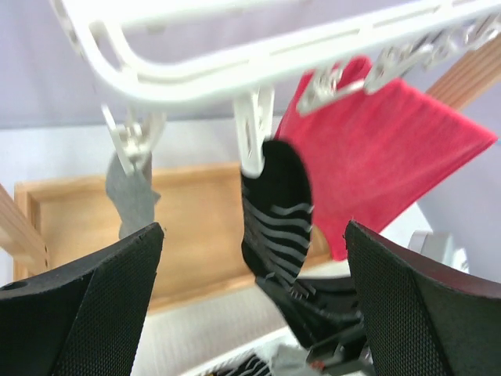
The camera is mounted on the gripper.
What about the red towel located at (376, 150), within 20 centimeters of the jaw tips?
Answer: nope
